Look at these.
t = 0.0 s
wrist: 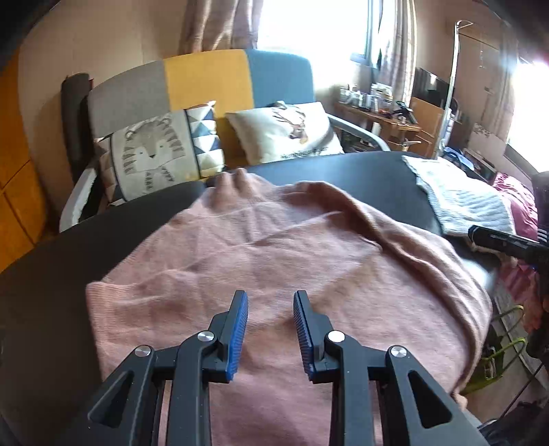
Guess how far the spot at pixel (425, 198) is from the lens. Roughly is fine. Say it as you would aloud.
forty-one centimetres
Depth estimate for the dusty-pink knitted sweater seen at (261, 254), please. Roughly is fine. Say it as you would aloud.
twenty-five centimetres
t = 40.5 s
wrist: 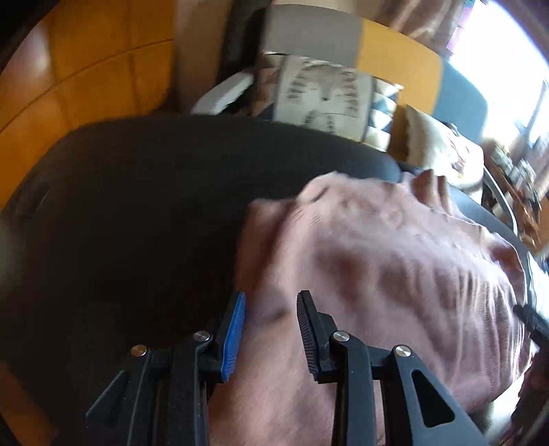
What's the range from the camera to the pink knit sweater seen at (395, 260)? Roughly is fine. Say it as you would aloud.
sixteen centimetres
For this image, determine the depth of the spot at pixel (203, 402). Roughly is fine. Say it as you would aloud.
five centimetres
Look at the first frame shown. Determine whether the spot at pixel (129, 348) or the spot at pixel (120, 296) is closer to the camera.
the spot at pixel (129, 348)
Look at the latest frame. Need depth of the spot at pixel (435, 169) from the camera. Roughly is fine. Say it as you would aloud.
fifty-seven centimetres
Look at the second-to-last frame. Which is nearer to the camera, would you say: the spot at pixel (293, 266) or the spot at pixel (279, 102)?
the spot at pixel (293, 266)
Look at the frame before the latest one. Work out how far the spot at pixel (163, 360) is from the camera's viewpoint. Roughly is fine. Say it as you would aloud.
six centimetres
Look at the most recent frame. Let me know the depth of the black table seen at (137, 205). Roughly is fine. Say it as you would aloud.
twenty-one centimetres
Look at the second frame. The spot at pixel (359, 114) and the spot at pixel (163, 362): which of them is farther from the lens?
the spot at pixel (359, 114)
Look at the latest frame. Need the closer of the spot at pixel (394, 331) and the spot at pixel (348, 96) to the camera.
the spot at pixel (394, 331)
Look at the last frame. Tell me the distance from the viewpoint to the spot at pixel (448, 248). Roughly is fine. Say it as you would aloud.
eighteen centimetres
